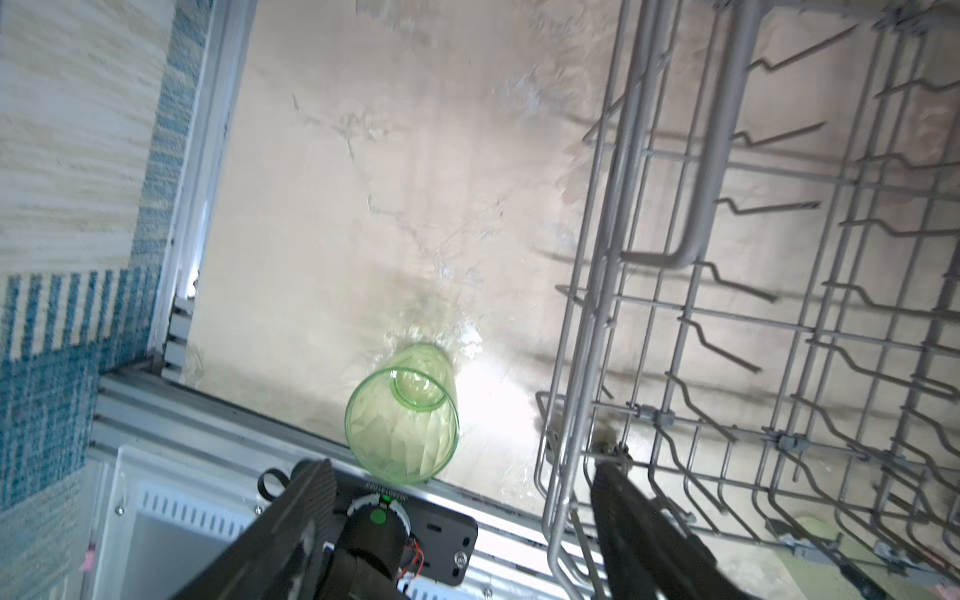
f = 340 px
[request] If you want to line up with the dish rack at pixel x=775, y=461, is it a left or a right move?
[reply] Right for the dish rack at pixel x=775, y=461.
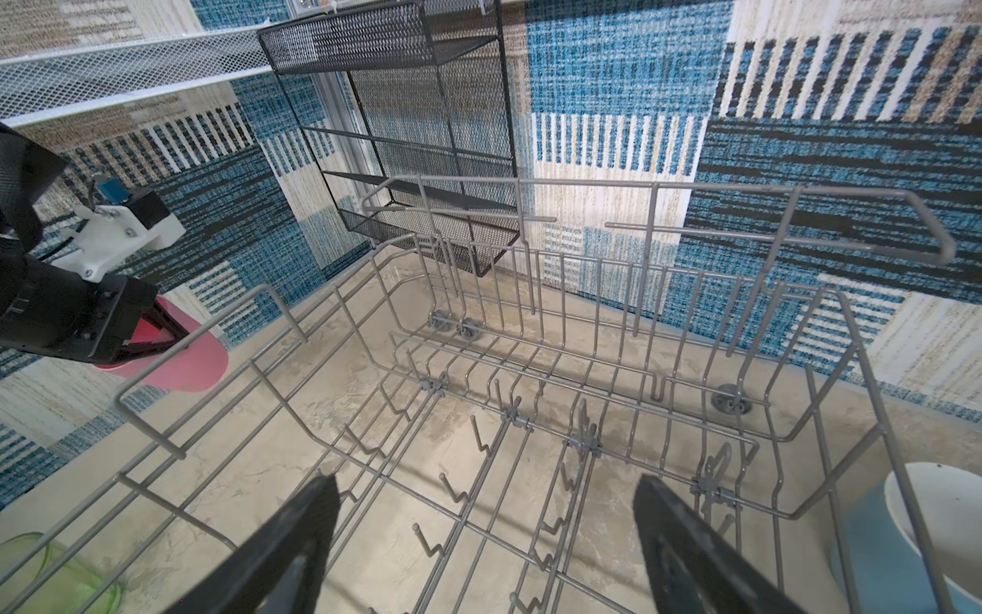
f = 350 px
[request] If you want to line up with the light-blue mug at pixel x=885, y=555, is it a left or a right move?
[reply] Right for the light-blue mug at pixel x=885, y=555.
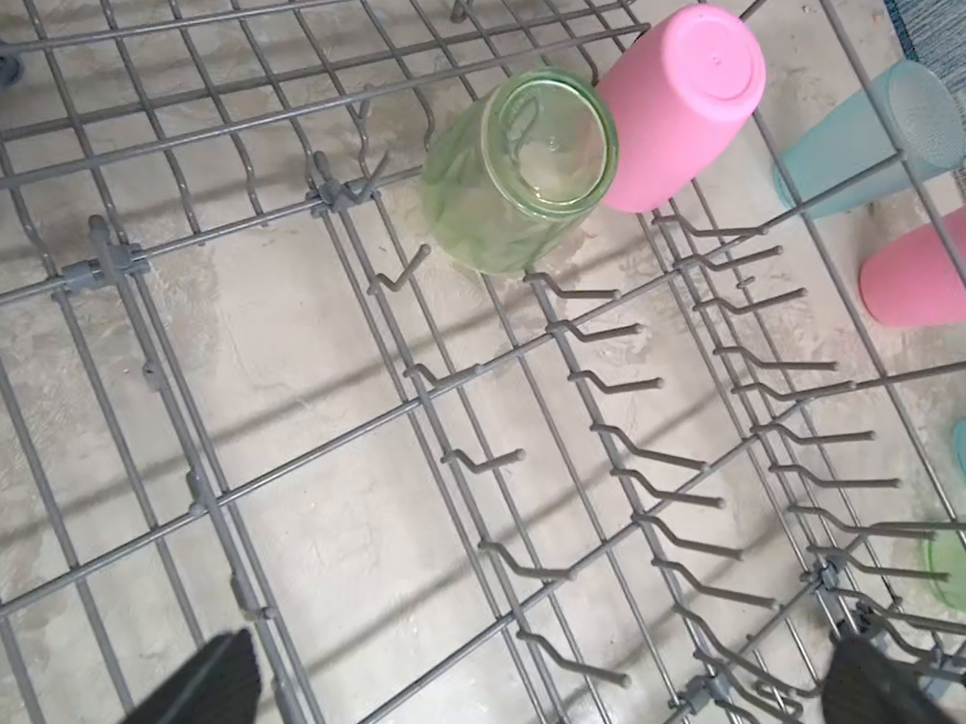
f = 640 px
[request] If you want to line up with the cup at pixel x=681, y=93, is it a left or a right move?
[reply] Right for the cup at pixel x=681, y=93.
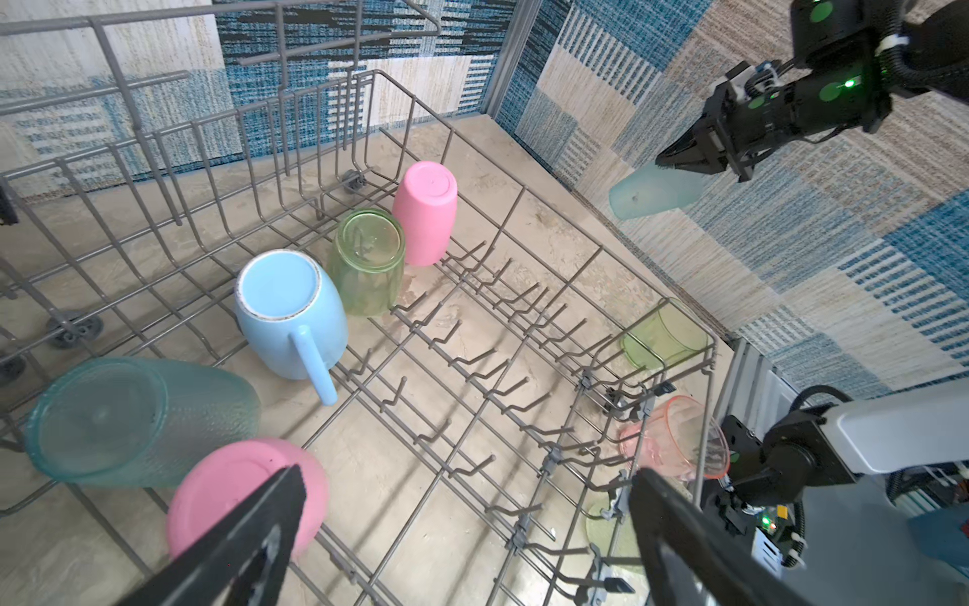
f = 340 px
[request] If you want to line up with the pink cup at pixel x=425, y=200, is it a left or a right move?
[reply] Left for the pink cup at pixel x=425, y=200.
